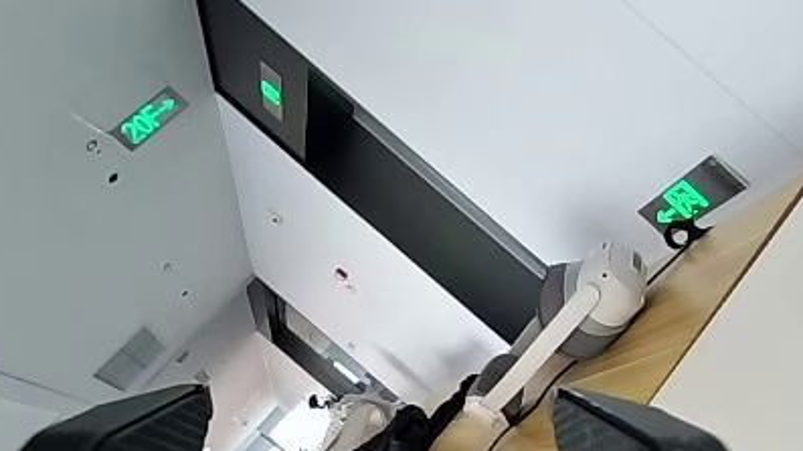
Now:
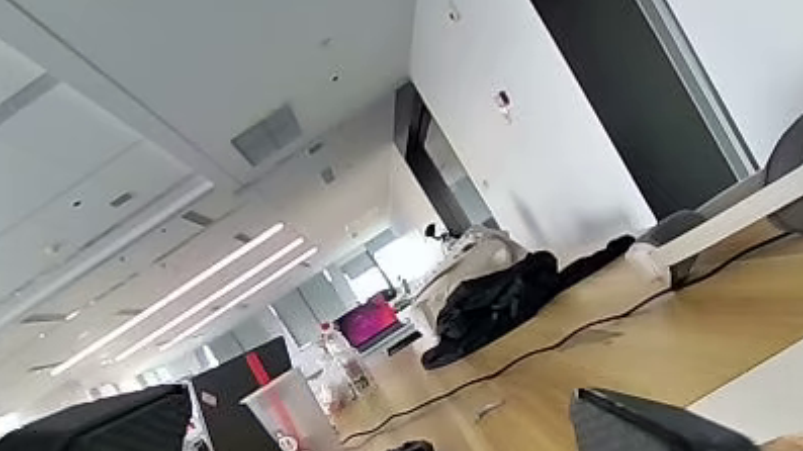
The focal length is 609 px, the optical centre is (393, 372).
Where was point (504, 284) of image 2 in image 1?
[383, 447]
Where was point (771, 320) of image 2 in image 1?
hidden
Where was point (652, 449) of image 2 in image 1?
on the gripper
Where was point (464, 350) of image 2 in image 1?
out of view
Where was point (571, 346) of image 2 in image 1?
out of view
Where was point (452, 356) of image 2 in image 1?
out of view
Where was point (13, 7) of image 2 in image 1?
out of view
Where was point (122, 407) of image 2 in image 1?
on the gripper
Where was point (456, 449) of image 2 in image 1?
out of view
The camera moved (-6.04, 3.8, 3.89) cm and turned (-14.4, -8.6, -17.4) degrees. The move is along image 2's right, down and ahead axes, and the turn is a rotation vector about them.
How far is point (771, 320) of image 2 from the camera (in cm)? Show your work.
In image 1: hidden, so can't triangulate
Depth by eye ≈ 51.9 cm
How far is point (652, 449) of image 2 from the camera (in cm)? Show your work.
In image 1: it moves with the camera, so can't triangulate
Depth by eye ≈ 7.2 cm
